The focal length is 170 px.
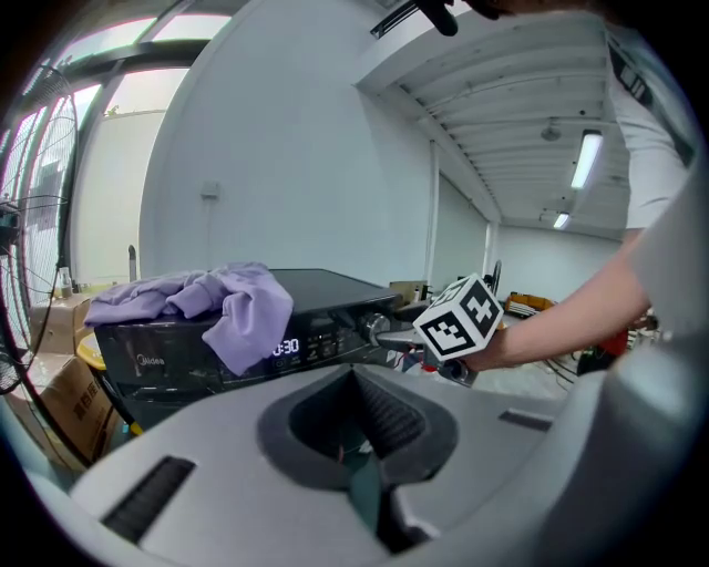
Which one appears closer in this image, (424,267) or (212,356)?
(212,356)

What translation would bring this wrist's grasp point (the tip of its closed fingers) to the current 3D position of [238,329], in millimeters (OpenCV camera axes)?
(-132, -5, 45)

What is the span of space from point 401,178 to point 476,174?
2.091 metres

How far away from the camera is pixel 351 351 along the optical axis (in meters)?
0.312

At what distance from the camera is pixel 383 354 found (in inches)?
15.15

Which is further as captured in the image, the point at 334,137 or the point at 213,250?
the point at 334,137

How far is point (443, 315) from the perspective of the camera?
170 millimetres

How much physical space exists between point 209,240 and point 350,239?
2.786 ft

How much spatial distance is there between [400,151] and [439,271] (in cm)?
168.7

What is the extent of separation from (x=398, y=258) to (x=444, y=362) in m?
1.353

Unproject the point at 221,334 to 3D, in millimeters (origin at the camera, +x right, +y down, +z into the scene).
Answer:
(-149, 57, 153)

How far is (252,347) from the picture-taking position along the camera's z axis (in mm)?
156

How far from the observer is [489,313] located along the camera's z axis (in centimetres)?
16.2

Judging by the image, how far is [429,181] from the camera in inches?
62.79

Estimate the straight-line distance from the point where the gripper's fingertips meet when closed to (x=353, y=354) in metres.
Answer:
0.225

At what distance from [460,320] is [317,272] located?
556 millimetres

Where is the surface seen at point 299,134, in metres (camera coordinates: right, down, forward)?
(-0.331, -0.903, 0.777)

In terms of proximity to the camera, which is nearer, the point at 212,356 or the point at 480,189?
the point at 212,356

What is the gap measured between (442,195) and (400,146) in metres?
1.155

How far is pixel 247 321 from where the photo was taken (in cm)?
16.2

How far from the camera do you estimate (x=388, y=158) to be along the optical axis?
119.9cm

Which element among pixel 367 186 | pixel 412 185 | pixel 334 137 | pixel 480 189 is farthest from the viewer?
pixel 480 189

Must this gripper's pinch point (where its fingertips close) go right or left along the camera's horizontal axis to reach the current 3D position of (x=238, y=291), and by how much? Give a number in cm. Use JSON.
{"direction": "left", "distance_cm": 15.5}

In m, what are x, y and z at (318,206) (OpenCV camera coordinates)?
(-0.223, -0.481, 0.963)

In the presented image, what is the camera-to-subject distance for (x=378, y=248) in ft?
4.325

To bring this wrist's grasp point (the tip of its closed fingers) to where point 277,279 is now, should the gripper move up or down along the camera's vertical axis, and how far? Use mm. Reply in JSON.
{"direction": "up", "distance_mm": 67}

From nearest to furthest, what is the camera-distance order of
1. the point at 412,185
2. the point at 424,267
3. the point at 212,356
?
the point at 212,356
the point at 412,185
the point at 424,267
